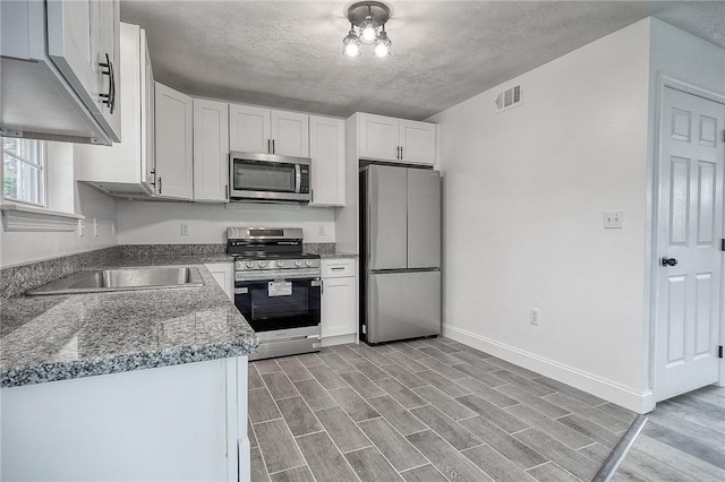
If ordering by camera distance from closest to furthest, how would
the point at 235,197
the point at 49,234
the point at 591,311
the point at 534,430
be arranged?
1. the point at 49,234
2. the point at 534,430
3. the point at 591,311
4. the point at 235,197

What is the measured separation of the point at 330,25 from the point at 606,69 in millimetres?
1830

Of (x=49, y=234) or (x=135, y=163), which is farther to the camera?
(x=135, y=163)

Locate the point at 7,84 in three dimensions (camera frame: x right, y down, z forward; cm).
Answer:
(-73, -32, 77)

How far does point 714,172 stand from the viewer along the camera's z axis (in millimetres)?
2598

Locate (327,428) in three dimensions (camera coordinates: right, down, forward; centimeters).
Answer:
(-19, 106, 210)

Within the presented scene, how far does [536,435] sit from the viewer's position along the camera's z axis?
6.65 ft

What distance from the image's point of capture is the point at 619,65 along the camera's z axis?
94.3 inches

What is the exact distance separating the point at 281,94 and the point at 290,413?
276cm

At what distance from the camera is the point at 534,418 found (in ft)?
7.27

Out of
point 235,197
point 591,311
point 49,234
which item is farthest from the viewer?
point 235,197

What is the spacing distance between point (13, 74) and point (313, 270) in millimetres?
2838

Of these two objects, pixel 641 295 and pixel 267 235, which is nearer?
pixel 641 295

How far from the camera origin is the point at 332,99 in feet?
12.1

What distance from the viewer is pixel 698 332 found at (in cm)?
259

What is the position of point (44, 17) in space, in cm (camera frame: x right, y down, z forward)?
(-57, -40, 67)

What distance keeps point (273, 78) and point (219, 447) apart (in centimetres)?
300

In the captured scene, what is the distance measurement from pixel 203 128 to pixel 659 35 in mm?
3381

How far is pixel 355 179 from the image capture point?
3.76m

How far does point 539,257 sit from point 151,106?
2984 millimetres

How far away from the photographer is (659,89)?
2283 millimetres

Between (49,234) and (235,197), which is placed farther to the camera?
(235,197)

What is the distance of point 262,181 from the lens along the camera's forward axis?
350 centimetres
